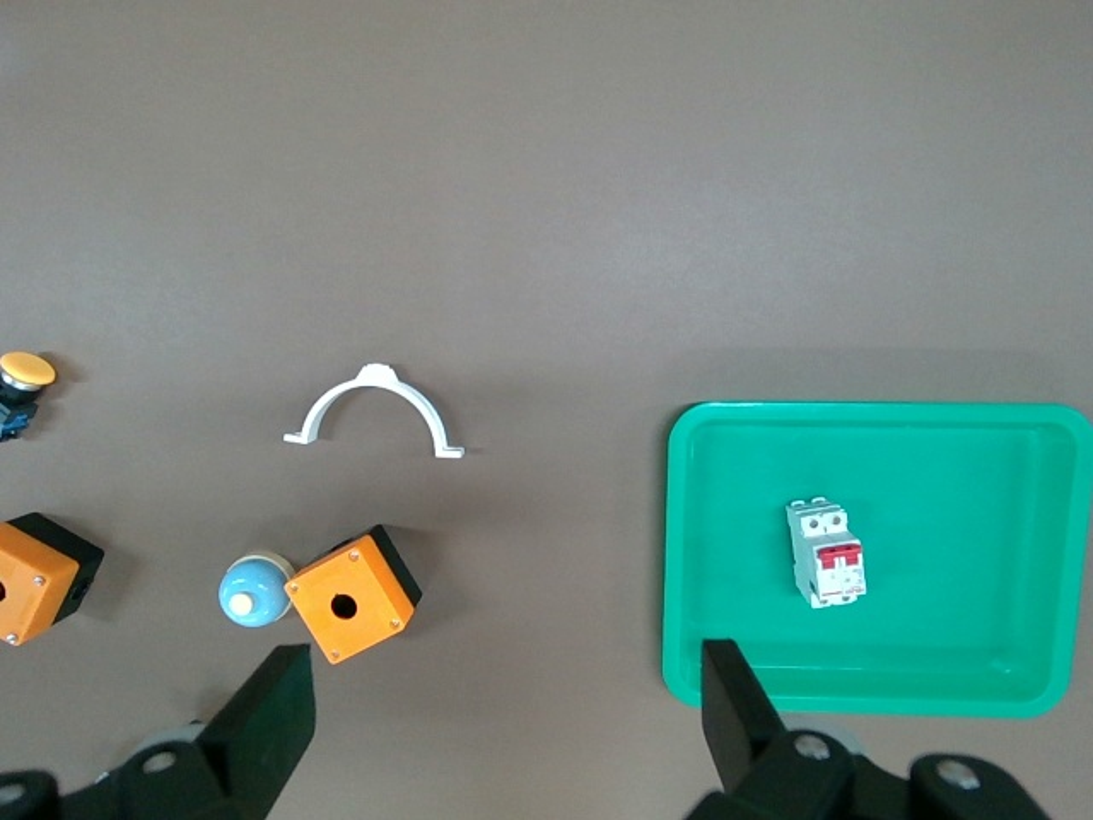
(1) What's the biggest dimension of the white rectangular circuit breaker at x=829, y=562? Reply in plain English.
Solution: Somewhere around 86 mm.
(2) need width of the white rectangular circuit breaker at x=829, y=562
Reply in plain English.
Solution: That'd be about 53 mm.
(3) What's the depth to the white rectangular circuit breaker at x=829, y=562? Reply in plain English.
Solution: 497 mm or so.
